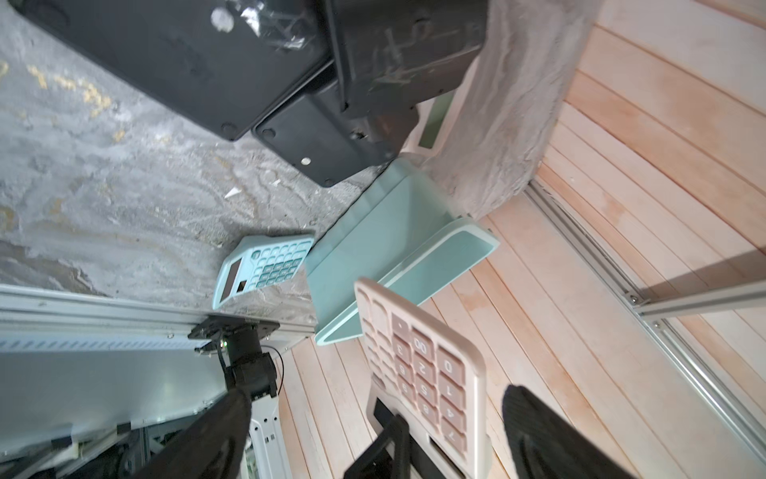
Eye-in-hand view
the calculator seen at <264, 260> camera distance: 396 mm.
the calculator seen at <264, 260> left-right relation to gripper: Left.
